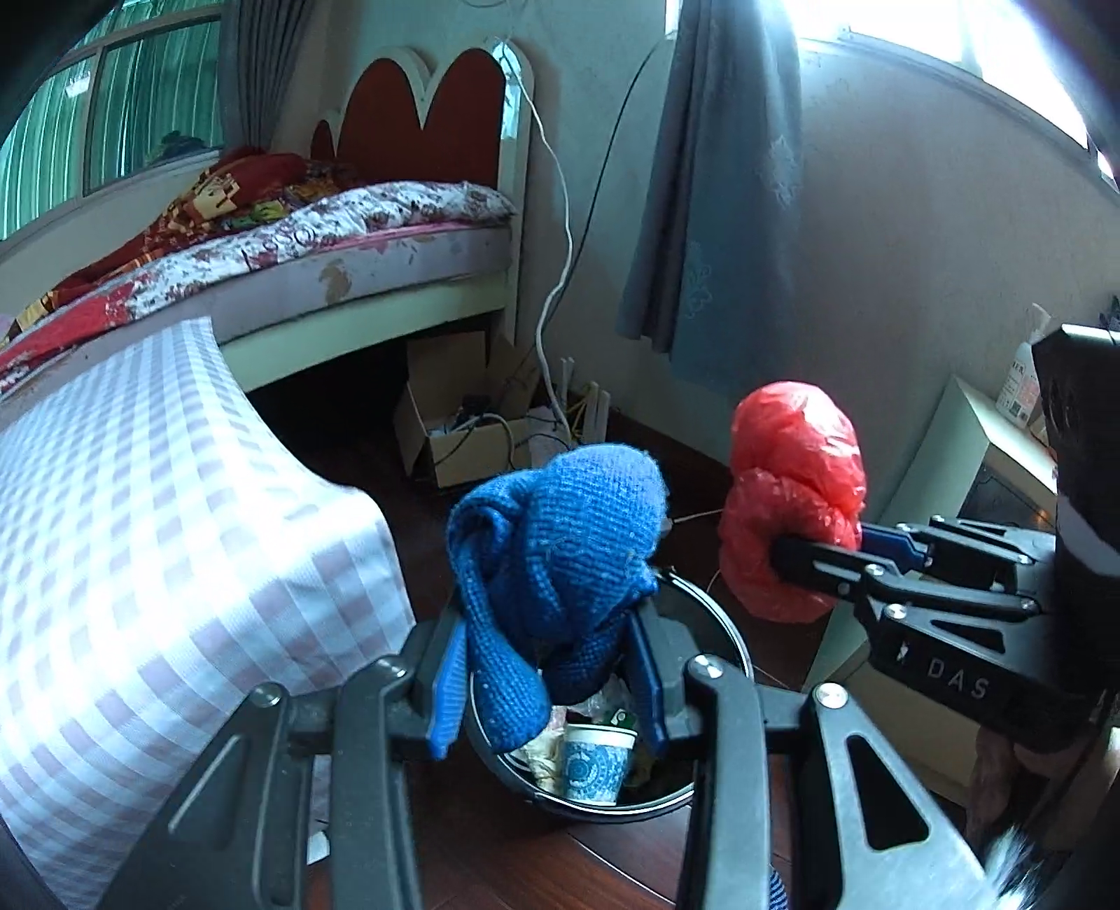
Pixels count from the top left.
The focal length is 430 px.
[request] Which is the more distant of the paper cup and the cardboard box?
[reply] The cardboard box.
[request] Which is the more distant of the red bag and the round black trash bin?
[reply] The round black trash bin.
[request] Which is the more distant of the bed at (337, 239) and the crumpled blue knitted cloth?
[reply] The bed.
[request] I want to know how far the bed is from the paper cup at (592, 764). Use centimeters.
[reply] Approx. 82.0 cm.
